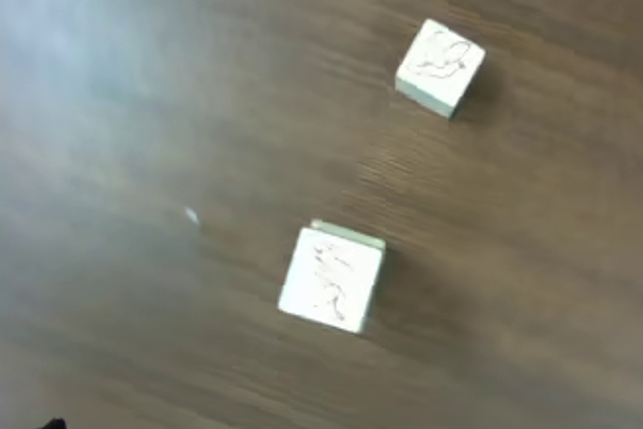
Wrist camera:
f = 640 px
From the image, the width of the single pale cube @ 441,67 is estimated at 33 millimetres.
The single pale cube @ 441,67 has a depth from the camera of 287 millimetres.
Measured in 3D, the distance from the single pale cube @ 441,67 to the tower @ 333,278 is 117 millimetres.
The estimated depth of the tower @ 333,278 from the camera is 227 millimetres.
